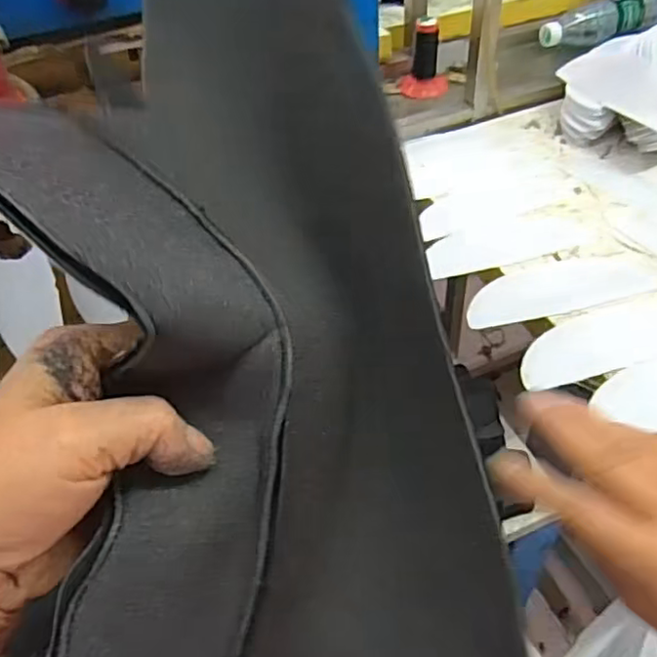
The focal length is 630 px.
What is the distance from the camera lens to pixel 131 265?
19.0cm

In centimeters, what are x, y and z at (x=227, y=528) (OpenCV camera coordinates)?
(-3.7, 7.4, 23.1)

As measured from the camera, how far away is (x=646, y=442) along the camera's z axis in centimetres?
30.7

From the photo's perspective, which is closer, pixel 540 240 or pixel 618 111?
pixel 540 240

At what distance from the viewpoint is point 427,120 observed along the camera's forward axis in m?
0.85

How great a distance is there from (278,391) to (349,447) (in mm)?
71

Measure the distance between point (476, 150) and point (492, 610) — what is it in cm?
64.4

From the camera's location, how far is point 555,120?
84.2 centimetres

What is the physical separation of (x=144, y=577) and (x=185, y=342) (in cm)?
8.1

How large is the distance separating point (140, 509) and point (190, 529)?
0.02 meters

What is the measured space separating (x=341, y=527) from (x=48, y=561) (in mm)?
129

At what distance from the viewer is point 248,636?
0.785ft

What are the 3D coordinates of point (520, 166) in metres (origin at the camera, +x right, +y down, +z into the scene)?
(0.233, -0.196, 0.766)

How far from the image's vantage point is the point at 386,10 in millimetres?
986

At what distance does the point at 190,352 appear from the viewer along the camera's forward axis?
211mm

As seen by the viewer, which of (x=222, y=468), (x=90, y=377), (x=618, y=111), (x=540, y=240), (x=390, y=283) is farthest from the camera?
(x=618, y=111)

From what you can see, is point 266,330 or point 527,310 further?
point 527,310

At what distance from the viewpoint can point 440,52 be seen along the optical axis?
3.195ft

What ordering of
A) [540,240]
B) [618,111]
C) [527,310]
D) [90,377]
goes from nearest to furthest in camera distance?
[90,377], [527,310], [540,240], [618,111]

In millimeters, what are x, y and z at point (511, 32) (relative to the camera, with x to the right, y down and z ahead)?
(292, -473, 1015)

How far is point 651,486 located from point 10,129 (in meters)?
0.30

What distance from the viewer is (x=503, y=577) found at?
0.835ft

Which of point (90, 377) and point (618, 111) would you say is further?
point (618, 111)
